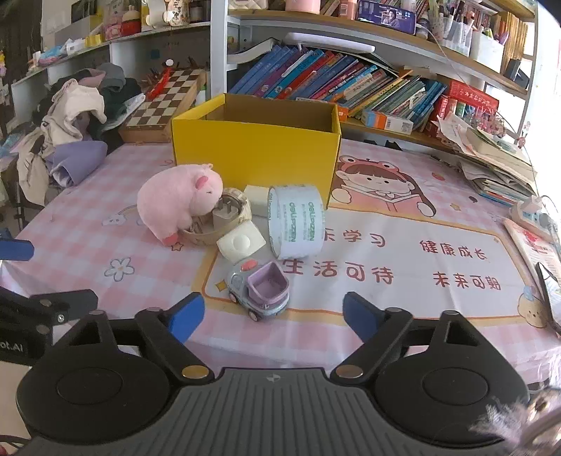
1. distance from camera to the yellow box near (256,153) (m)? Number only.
0.342
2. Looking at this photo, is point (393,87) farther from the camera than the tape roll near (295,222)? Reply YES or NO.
YES
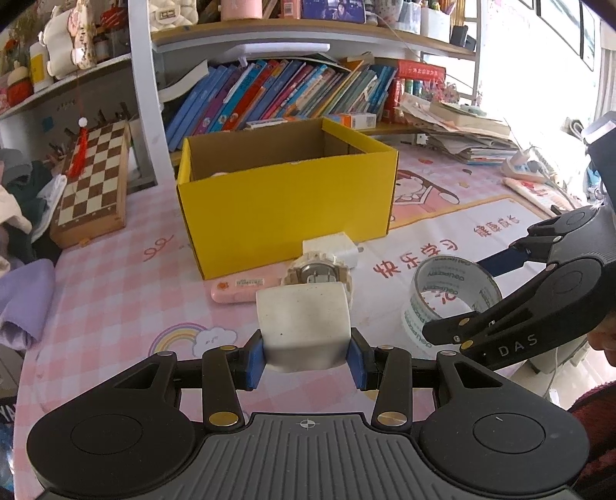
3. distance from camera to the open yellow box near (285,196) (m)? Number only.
0.281
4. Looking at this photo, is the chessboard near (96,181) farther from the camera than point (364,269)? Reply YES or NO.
YES
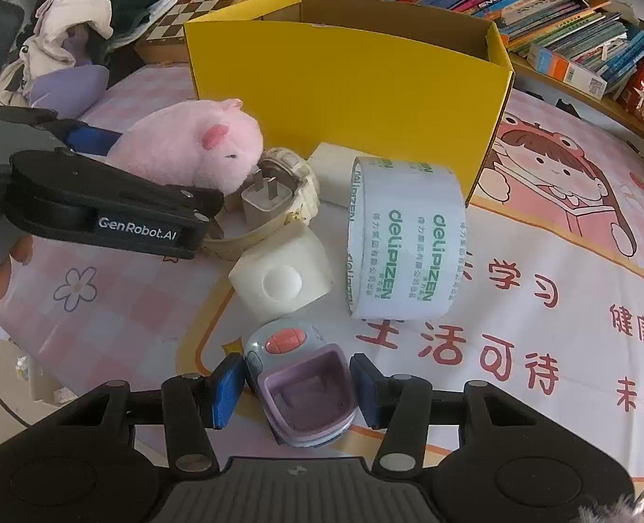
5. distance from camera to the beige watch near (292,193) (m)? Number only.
0.213
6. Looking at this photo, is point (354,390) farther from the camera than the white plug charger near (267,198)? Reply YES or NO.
NO
